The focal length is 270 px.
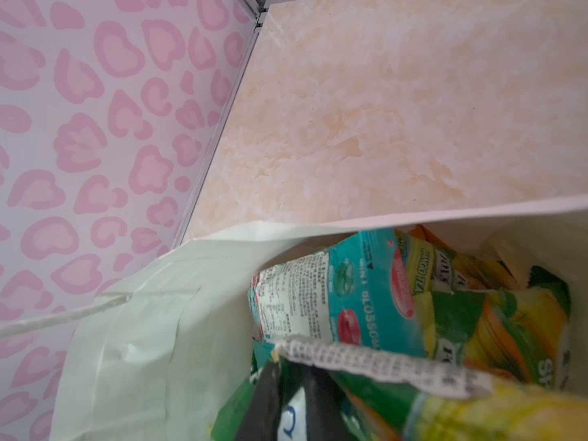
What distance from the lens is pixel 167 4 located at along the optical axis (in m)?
0.46

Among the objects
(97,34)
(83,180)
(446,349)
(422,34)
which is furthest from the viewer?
(83,180)

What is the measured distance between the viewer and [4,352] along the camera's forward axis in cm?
42.7

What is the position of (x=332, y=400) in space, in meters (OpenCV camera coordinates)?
(0.010, 0.045, 0.072)

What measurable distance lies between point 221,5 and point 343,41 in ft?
0.92

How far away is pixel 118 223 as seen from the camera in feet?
1.64

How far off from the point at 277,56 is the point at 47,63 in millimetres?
332

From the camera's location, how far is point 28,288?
1.406ft

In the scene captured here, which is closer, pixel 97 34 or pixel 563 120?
pixel 563 120

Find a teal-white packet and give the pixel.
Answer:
(367, 299)

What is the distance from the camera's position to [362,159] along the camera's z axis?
1.145 ft

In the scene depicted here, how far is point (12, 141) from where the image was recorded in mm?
366

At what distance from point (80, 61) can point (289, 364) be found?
0.51m

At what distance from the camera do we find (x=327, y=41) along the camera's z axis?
41.9cm

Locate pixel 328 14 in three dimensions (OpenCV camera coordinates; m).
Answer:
(0.053, -0.302, 0.428)

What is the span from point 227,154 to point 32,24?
29.1cm

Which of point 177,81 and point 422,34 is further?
point 177,81

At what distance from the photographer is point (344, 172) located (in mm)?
359
